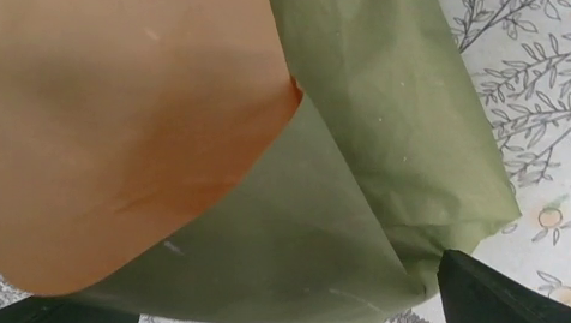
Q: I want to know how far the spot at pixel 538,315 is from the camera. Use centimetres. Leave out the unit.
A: 9.3
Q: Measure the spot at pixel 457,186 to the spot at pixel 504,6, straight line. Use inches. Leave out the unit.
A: 2.4
